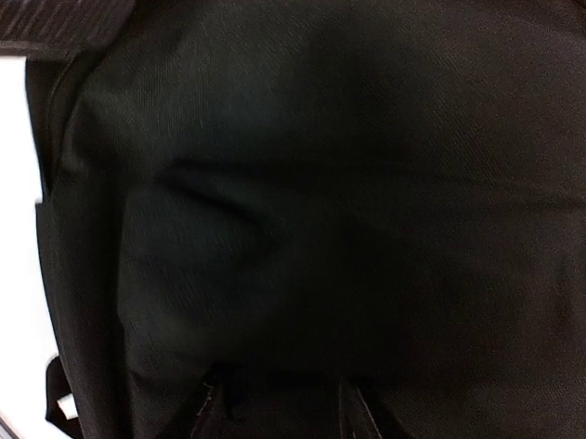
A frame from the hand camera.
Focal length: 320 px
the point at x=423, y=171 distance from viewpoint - 0.097 m.
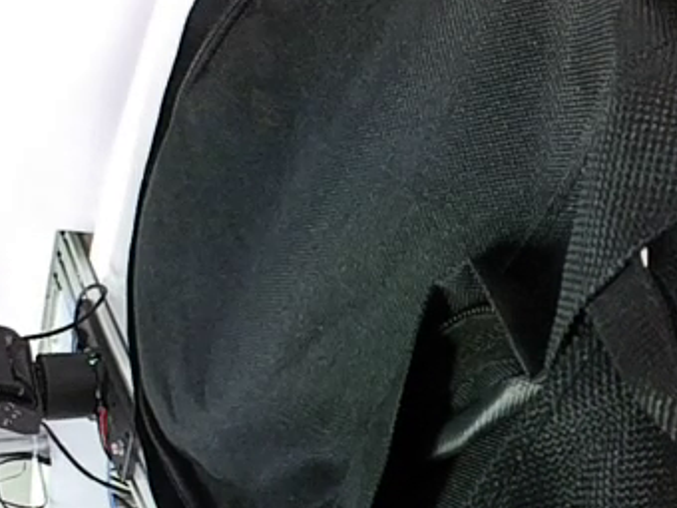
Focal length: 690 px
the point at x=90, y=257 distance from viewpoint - 0.727 m.
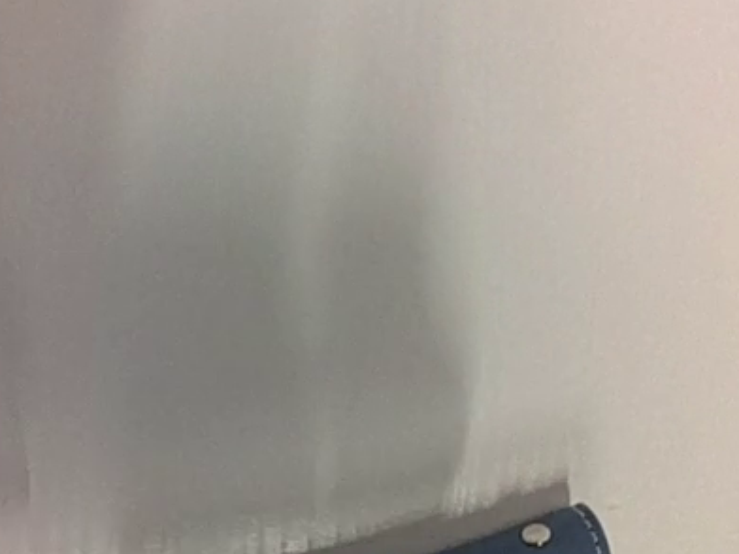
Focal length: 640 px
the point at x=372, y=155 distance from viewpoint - 0.126 m.
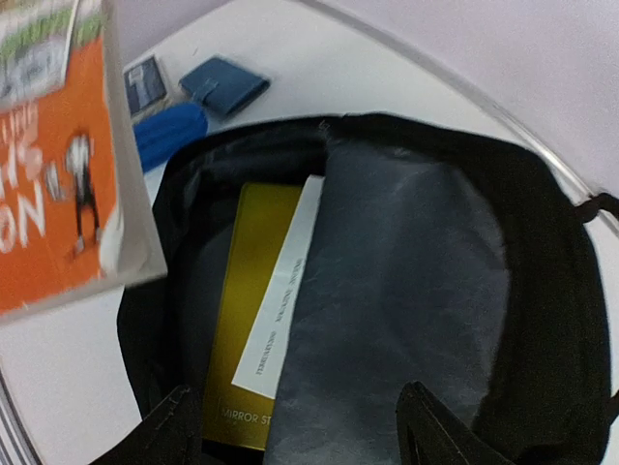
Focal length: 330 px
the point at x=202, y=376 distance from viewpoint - 0.254 m.
